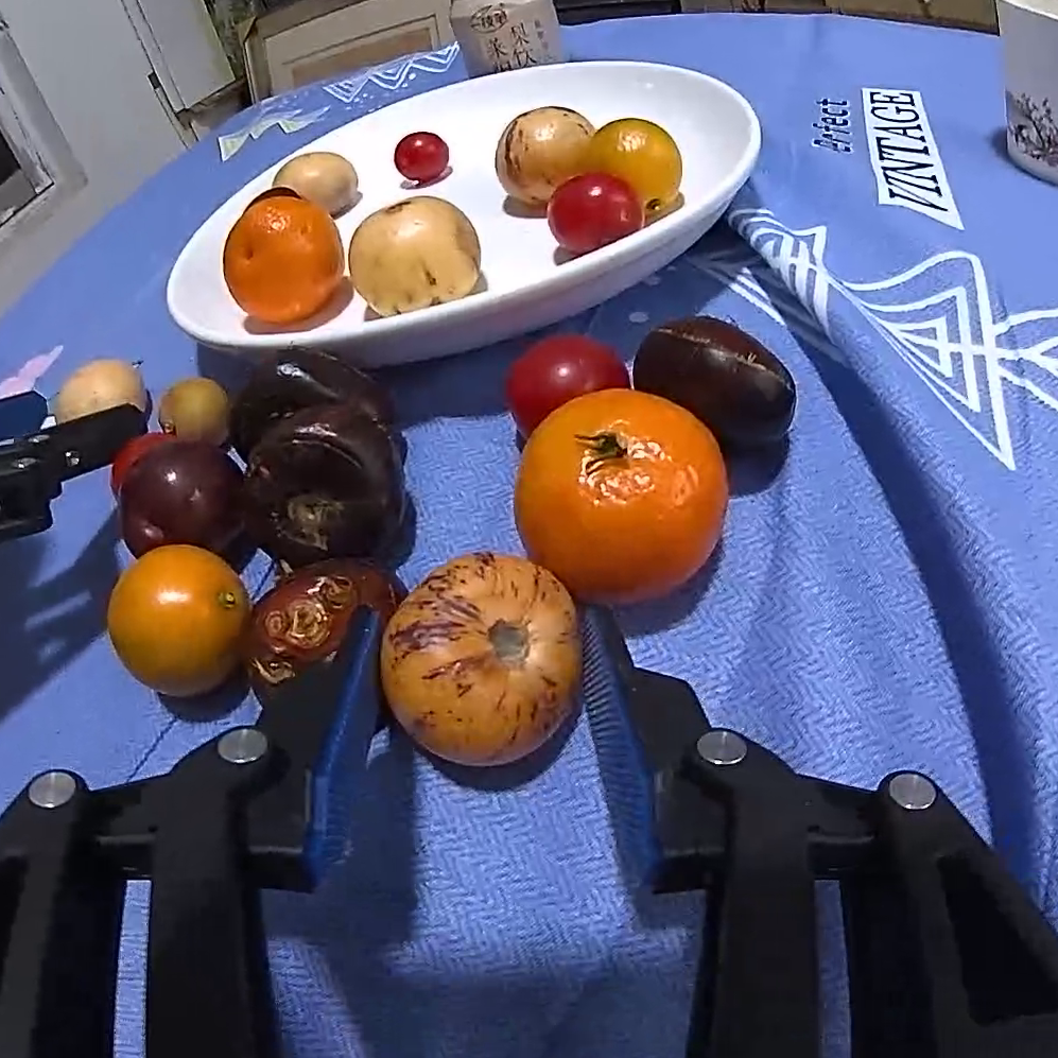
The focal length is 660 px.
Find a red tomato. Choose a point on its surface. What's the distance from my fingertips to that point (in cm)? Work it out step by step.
Where the fingertips would meet: at (490, 639), depth ≈ 12.9 cm
Red tomato: at (566, 378), depth ≈ 15.6 cm
Ahead = object depth - fingertip depth = 15.6 - 12.9 = 2.7 cm
Right of the fingertips ≈ 1.8 cm
Down from the fingertips ≈ -5.6 cm
Total distance = sqrt(ahead^2 + right^2 + down^2) = sqrt(2.7^2 + 1.8^2 + (-5.6)^2) = 6.5 cm
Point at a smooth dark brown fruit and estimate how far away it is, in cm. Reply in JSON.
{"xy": [714, 383], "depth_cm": 13.5}
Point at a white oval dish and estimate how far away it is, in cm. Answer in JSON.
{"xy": [704, 102], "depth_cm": 24.4}
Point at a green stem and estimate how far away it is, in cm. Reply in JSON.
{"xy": [603, 446], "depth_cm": 12.1}
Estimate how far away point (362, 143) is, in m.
0.338
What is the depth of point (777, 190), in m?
0.230
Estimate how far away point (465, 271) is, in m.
0.202
